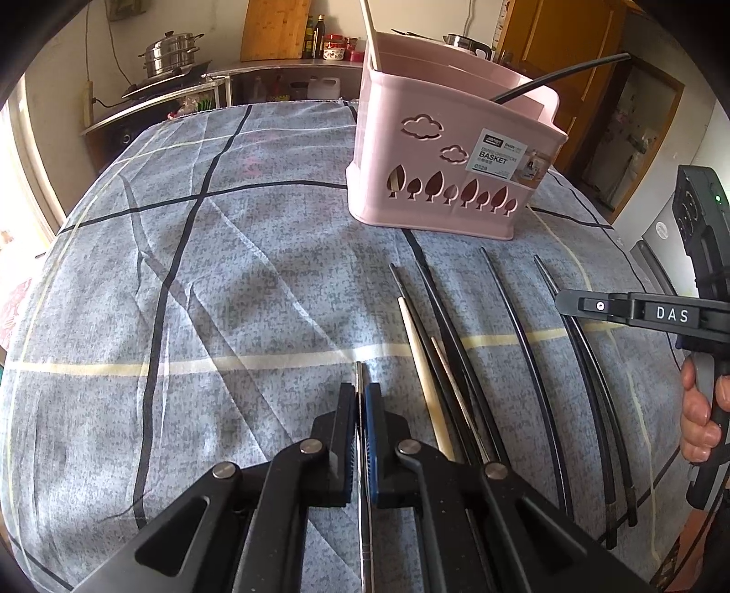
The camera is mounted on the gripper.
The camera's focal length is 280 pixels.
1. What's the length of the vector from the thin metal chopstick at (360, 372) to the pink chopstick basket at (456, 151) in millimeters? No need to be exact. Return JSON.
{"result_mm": 148}
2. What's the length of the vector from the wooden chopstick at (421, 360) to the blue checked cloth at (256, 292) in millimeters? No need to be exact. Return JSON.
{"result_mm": 96}
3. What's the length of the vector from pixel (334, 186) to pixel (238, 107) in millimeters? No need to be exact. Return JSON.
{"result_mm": 325}
